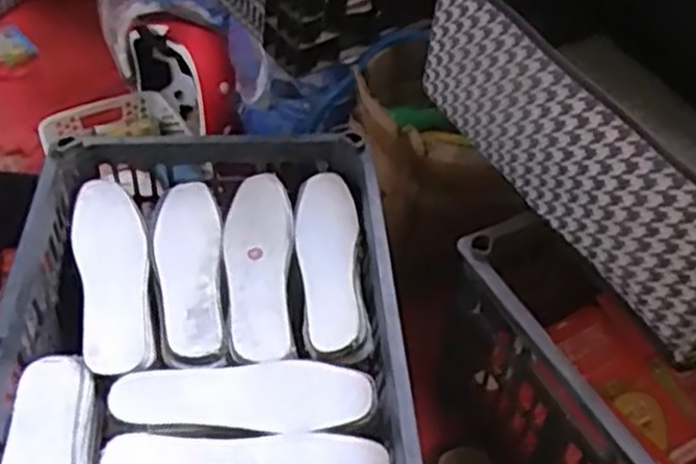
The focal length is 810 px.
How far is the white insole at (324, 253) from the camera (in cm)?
81.8
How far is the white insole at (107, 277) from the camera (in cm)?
79.3
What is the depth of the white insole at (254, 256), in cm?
81.9
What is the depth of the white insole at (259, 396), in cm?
70.1
